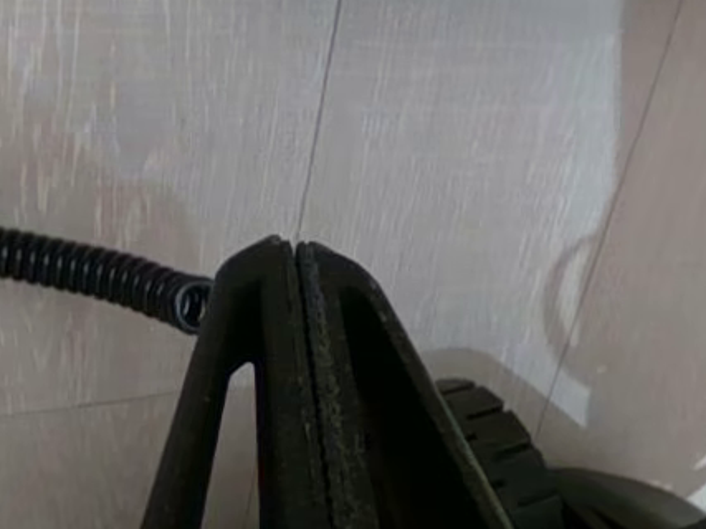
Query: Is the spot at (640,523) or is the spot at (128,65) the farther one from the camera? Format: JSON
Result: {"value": "spot at (640,523)"}
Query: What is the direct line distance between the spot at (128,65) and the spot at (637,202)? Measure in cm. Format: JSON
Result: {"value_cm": 32.6}
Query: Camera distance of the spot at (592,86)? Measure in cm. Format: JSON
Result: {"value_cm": 59.4}
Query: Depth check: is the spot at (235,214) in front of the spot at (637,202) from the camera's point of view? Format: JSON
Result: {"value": true}
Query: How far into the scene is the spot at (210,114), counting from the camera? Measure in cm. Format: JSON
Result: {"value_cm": 48.9}
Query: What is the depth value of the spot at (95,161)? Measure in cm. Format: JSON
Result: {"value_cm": 47.1}
